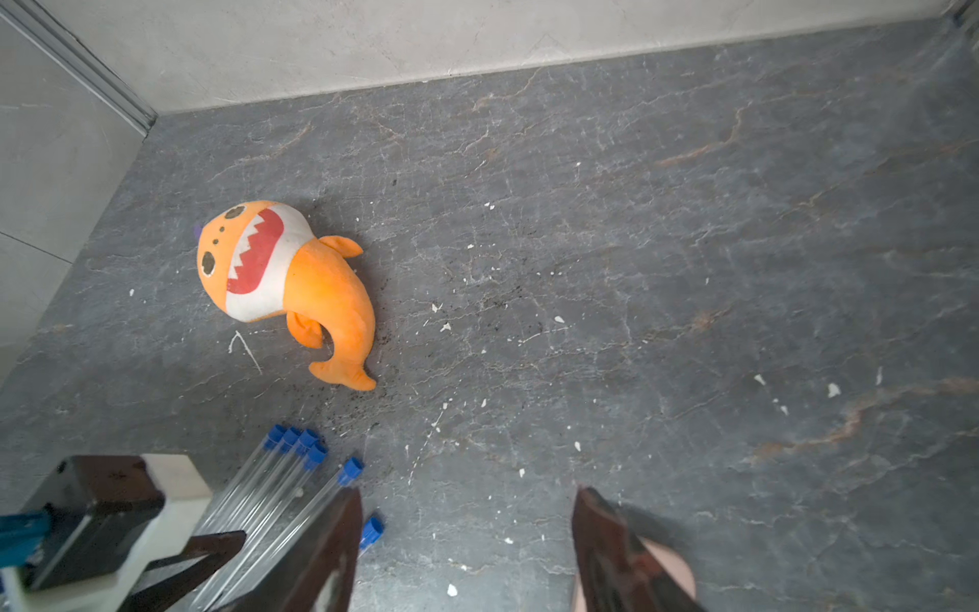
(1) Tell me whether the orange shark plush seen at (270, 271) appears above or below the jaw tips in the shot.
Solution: The orange shark plush seen at (270, 271) appears above the jaw tips in the shot.
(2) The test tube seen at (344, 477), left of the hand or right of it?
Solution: Left, I think.
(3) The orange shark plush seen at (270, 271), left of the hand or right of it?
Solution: I'd say left.
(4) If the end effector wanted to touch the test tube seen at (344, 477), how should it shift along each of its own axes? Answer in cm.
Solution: In gripper coordinates, the offset from the fingertips to the test tube seen at (344, 477) is 11.3 cm to the left, 17.2 cm down and 14.4 cm forward.
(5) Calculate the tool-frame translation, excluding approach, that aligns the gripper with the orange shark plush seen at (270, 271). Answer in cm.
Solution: Shift 19.1 cm to the left and 2.8 cm down.
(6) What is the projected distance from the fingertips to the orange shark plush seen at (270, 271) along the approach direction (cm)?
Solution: Estimated 23.7 cm.
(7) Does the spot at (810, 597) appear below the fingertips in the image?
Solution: Yes.
